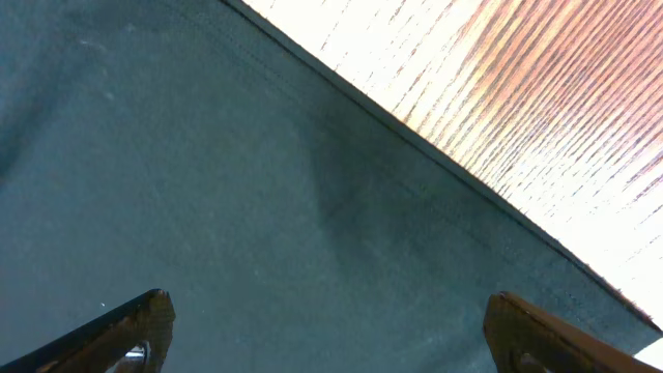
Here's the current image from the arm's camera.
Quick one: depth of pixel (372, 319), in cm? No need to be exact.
around 20 centimeters
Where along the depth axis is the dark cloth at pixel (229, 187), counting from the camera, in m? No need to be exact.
around 0.19 meters
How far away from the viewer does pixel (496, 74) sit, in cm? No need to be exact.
around 14 centimeters
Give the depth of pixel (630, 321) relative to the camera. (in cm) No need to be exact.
around 16 centimeters
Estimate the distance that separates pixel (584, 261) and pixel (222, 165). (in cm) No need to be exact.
around 19 centimeters
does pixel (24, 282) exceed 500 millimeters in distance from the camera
no
